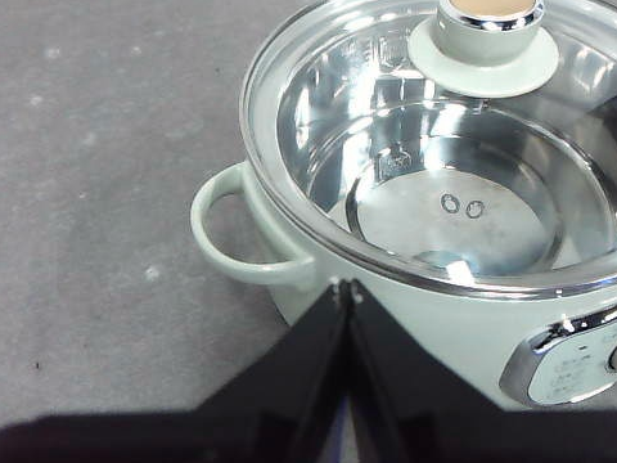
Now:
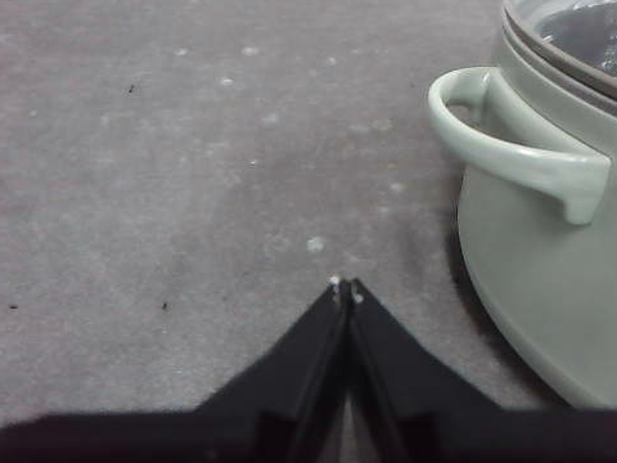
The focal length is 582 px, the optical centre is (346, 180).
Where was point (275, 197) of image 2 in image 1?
[110, 232]
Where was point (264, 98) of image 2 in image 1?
[78, 114]
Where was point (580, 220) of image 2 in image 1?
[307, 291]
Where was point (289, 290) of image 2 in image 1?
[138, 323]
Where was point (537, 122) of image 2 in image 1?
[271, 225]
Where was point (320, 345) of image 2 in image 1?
on the gripper
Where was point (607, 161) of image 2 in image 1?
[311, 261]
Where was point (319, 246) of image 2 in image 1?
[156, 273]
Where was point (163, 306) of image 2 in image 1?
[36, 366]
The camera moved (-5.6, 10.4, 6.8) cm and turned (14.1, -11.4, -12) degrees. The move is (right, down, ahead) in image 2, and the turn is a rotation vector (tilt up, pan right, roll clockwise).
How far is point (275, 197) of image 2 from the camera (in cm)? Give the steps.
Same point in image 1: (110, 232)
Lens distortion: small
Corrected for the turn = (110, 232) rotated by (-14.1, 11.4, 12) degrees = (209, 335)
Parallax in y = 335 - 197 = 138 px
Pixels from centre = 335 - 180 = 155 px
Depth = (focal length * move down - pixels from centre * move ahead) / parallax = (582 * 10.4 - 155 * 6.8) / 138 = (6052.8 - 1054) / 138 = 4998.8 / 138 = 36.2 cm
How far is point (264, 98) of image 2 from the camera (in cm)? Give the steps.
Same point in image 1: (78, 114)
Lens distortion: small
Corrected for the turn = (78, 114) rotated by (-14.1, 11.4, 12) degrees = (213, 218)
Parallax in y = 218 - 98 = 120 px
Pixels from centre = 218 - 180 = 38 px
Depth = (focal length * move down - pixels from centre * move ahead) / parallax = (582 * 10.4 - 38 * 6.8) / 120 = (6052.8 - 258.4) / 120 = 5794.4 / 120 = 48.3 cm
